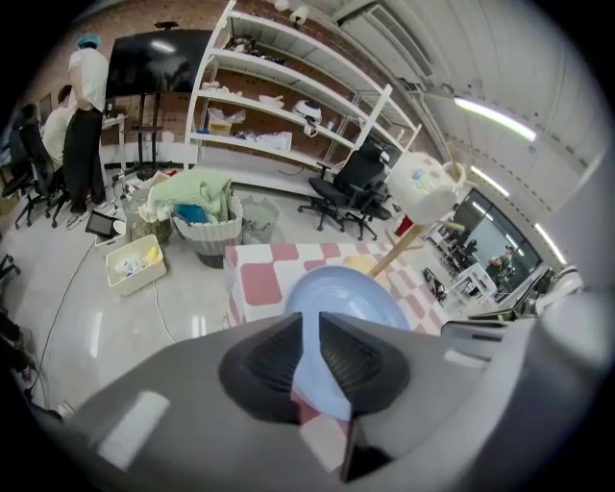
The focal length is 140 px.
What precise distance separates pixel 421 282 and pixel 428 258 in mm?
3259

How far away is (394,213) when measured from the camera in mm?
3202

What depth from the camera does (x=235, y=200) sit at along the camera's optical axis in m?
0.795

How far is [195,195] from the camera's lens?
535mm

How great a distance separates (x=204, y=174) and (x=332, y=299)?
863 mm

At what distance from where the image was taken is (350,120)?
1876 millimetres

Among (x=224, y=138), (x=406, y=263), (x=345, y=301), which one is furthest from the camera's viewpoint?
(x=224, y=138)

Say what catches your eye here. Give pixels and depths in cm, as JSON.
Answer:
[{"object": "blue plate", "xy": [351, 294], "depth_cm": 27.7}]

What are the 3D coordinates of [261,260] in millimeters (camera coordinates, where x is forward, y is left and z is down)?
(269, 93, 33)

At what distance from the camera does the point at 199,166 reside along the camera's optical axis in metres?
1.433

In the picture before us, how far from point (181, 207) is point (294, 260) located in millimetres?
665

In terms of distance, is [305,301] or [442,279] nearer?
[305,301]

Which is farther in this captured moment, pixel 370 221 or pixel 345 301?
pixel 370 221

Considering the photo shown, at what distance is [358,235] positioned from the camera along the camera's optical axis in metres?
2.038

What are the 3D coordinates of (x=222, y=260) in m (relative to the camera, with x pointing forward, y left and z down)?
(0.847, 0.568, 0.112)

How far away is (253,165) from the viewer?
193.5 centimetres

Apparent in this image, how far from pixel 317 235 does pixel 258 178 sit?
42.43 inches

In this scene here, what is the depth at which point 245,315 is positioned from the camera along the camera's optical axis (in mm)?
188
